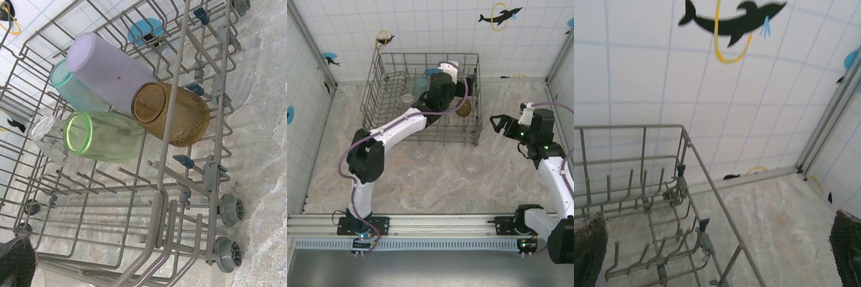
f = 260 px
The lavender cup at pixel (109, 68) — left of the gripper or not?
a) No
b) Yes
b) Yes

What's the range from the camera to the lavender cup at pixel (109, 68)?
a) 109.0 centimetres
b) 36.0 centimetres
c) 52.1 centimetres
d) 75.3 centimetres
b) 36.0 centimetres

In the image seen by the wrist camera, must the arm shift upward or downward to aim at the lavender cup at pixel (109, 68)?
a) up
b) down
a) up

